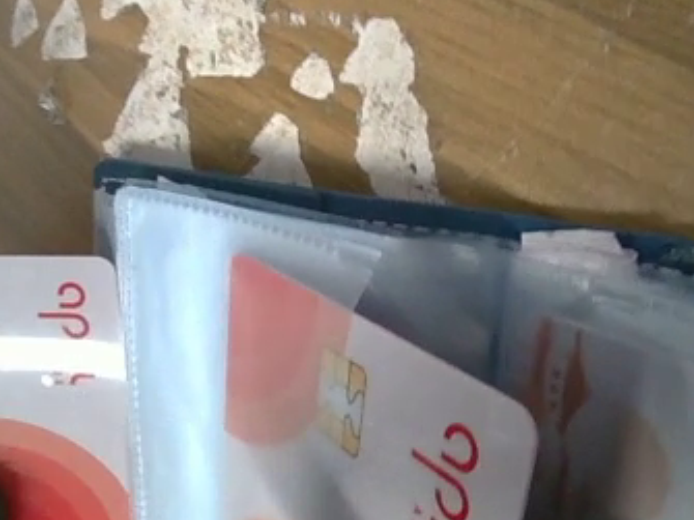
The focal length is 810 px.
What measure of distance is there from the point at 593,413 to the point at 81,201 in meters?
0.115

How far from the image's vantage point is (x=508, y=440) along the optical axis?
71 mm

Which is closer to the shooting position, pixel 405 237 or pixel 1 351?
pixel 405 237

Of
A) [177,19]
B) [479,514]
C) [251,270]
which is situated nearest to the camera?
[479,514]

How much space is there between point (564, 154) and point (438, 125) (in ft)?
0.055

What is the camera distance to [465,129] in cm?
9.7

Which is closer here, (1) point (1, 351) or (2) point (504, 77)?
(2) point (504, 77)

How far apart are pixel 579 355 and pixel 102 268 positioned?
0.283ft

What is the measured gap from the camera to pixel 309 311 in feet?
0.305

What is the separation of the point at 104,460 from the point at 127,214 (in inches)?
1.99

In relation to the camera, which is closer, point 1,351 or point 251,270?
point 251,270

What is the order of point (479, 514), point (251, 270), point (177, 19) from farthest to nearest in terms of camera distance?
point (177, 19) → point (251, 270) → point (479, 514)

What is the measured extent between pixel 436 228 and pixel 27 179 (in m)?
0.110

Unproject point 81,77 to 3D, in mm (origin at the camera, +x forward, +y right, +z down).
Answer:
(153, -50, -34)

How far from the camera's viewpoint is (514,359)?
84 mm

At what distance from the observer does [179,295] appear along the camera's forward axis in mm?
118

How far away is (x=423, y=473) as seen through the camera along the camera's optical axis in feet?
0.262

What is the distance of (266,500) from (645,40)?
0.070 meters

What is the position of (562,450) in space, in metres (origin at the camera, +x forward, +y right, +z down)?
(0.080, 0.021, 0.019)

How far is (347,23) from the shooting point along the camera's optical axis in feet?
0.351

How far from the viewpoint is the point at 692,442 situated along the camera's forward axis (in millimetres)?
71

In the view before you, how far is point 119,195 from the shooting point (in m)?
0.126

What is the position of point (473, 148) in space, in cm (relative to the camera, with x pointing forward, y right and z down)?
(9.7, 1.5, -1.3)
